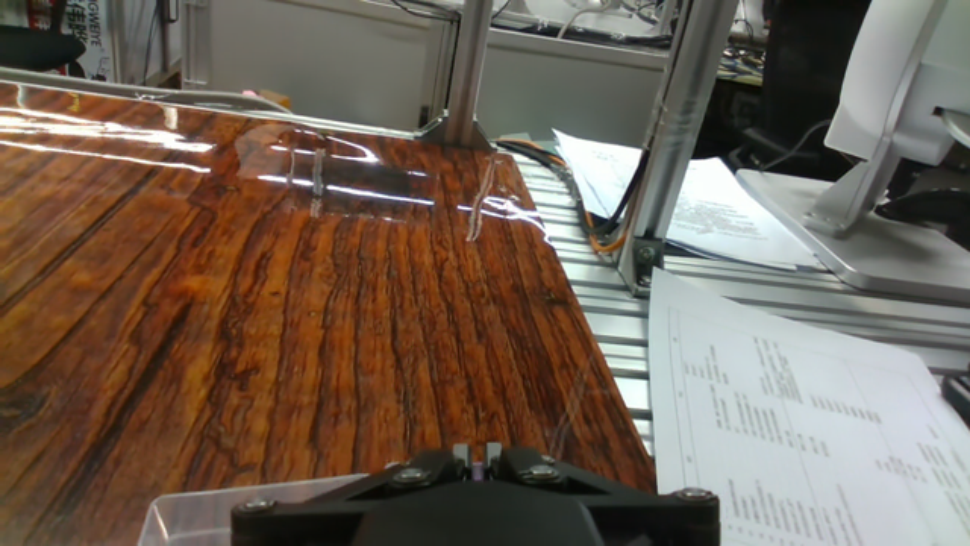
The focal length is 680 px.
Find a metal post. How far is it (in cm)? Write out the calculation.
Location: (682, 108)
Edge pixels: (652, 137), (693, 149)
Size in the image = sqrt((693 - 652)^2 + (149 - 137)^2) = 43 px
Actual size: about 3.2 cm
Depth = focal length * actual size / size in the image = 680 * 3.2 / 43 = 50.6 cm
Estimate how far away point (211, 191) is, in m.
0.56
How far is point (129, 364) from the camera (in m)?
0.36
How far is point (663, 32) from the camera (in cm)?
226.0
